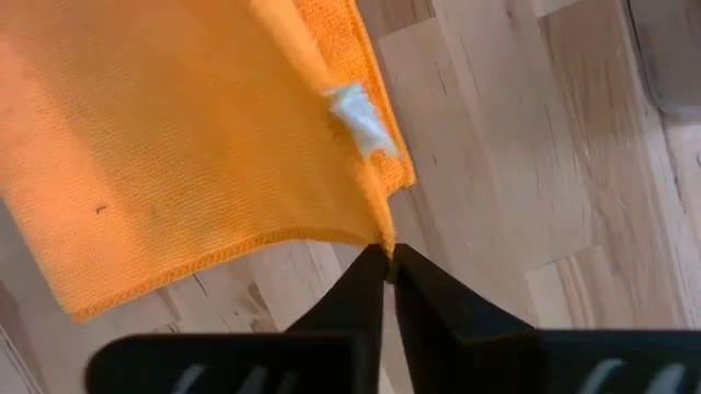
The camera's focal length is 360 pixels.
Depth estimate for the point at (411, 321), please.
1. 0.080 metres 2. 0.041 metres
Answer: 1. 0.080 metres
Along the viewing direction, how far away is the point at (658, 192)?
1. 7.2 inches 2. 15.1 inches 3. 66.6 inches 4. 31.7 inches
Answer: 1. 7.2 inches
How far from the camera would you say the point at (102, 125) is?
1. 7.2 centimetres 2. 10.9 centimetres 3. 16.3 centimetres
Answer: 3. 16.3 centimetres
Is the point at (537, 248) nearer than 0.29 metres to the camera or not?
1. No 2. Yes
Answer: 2. Yes
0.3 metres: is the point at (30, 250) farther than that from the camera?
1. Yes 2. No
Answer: 2. No
